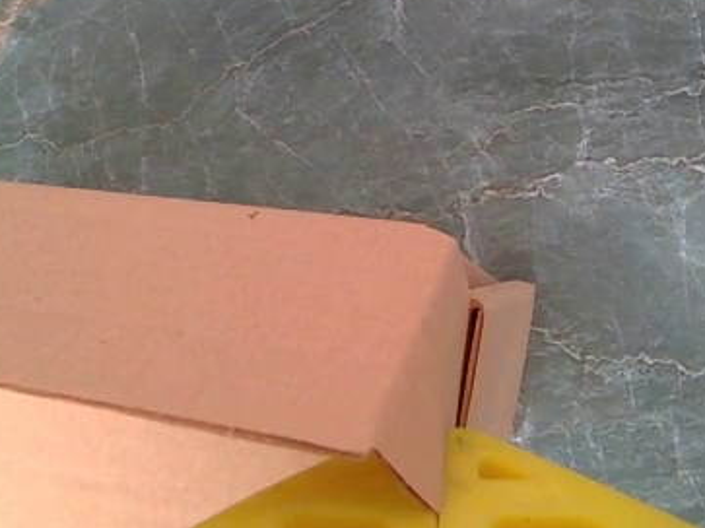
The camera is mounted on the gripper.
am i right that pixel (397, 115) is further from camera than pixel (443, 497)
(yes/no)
yes
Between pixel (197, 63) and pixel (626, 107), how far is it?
roughly 122 millimetres
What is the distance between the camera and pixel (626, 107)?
The camera is 184 millimetres from pixel (626, 107).
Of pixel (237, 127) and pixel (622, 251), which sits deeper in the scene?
Pixel (237, 127) is farther.
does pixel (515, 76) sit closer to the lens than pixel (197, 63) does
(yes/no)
yes
